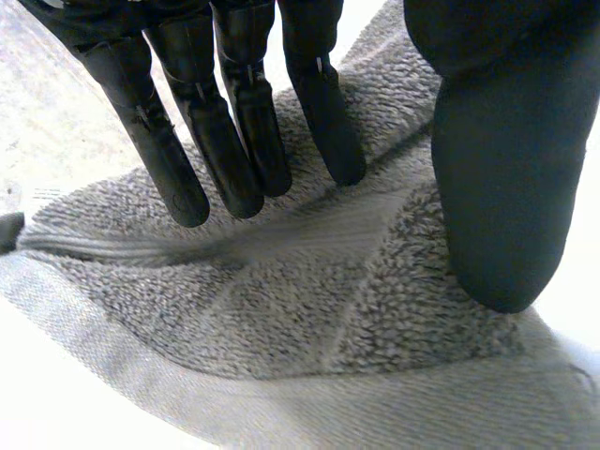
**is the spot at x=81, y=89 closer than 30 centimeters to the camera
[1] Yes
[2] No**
2

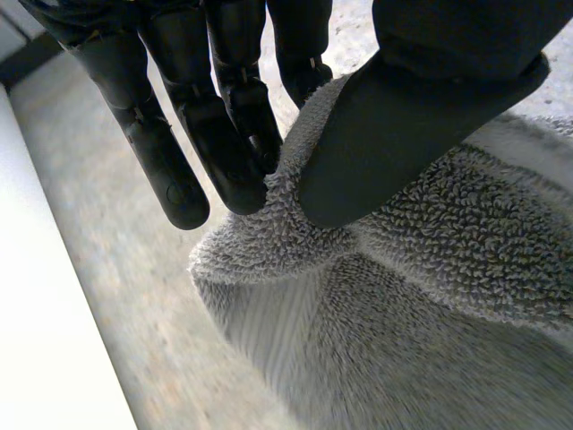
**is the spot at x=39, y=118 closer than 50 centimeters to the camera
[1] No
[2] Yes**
1

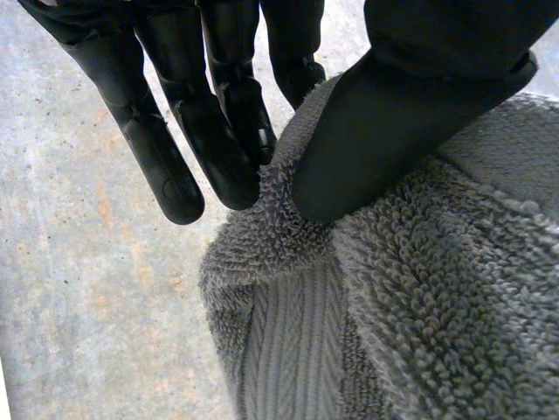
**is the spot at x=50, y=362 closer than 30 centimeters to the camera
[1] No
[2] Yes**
1

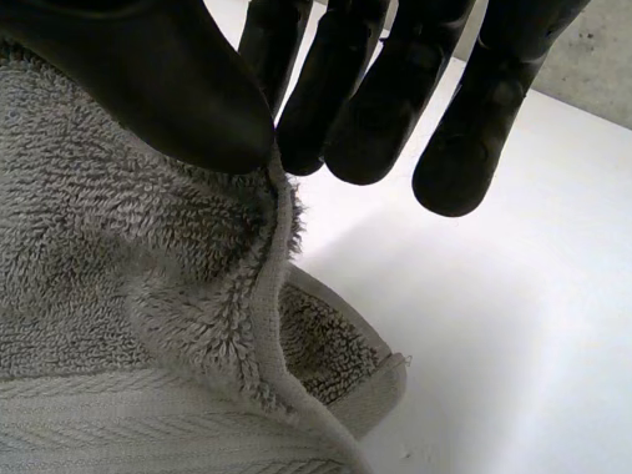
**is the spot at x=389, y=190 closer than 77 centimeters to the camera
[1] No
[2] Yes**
2

